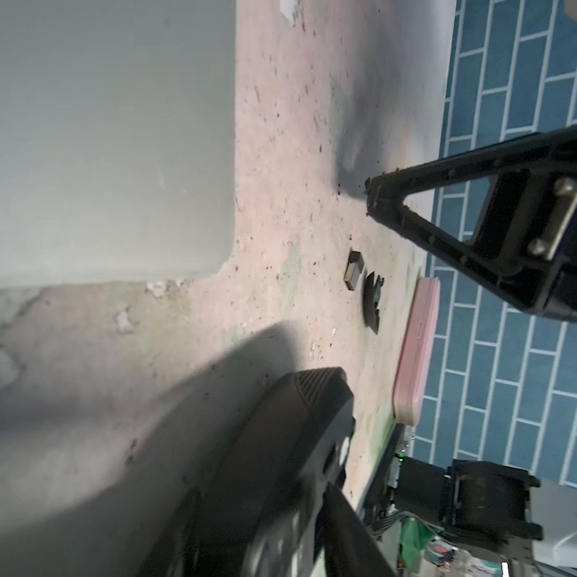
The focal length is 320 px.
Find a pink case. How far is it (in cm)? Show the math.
Location: (424, 309)
Endpoints: (403, 423), (429, 278)
Apparent size = √((429 - 403)² + (423 - 278)²) = 147 px
True size ≈ 19.6 cm
Depth = focal length · true size / apparent size = 320 · 19.6 / 147 = 42.7 cm
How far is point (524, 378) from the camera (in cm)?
56.9
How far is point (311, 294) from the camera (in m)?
0.15
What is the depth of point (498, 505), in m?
0.33
